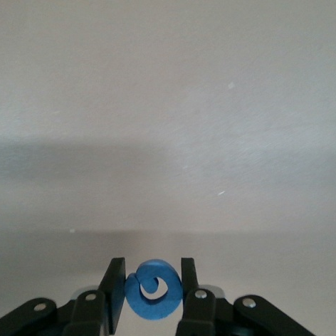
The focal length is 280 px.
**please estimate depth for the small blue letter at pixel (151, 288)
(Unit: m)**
Roughly 0.151 metres from the viewpoint.

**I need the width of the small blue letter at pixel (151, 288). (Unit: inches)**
Roughly 1.2 inches.

